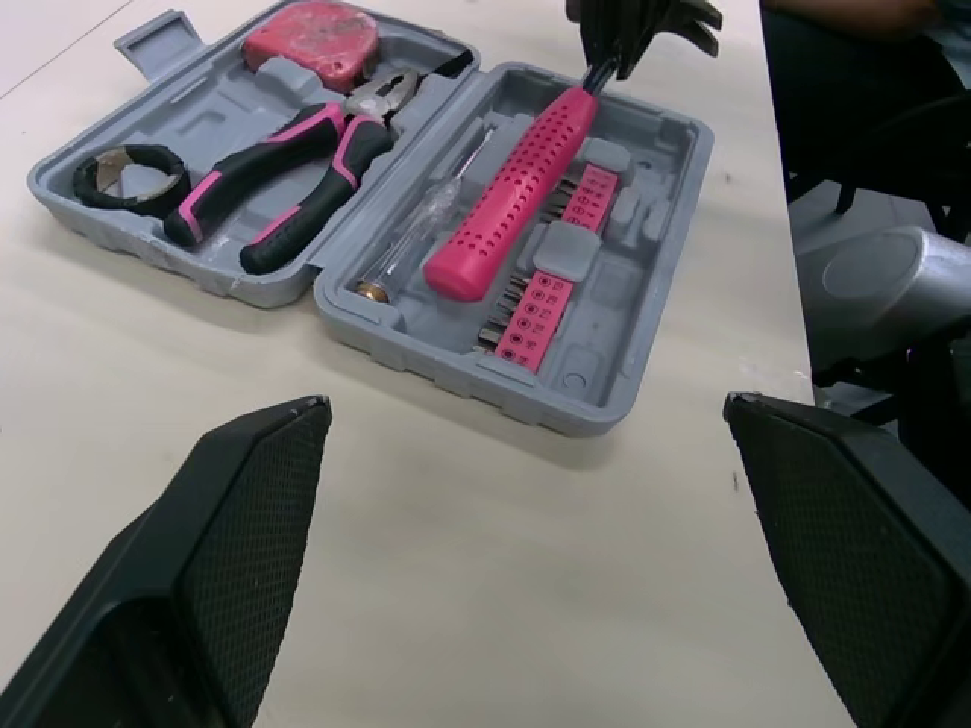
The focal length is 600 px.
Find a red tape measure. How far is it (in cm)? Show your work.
Location: (311, 31)
Endpoints: (259, 26), (374, 56)
Size in pixels = √((374 − 259)² + (56 − 26)²) = 119 px
Physical size ≈ 6.0 cm
Depth = focal length × physical size ÷ size in pixels = 600 × 6.0 ÷ 119 = 30.3 cm
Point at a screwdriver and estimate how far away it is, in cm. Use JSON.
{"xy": [442, 205], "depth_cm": 24.9}
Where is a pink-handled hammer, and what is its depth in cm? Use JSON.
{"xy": [509, 188], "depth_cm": 21.7}
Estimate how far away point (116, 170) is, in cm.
24.4
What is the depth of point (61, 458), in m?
0.185
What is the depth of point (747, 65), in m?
0.387
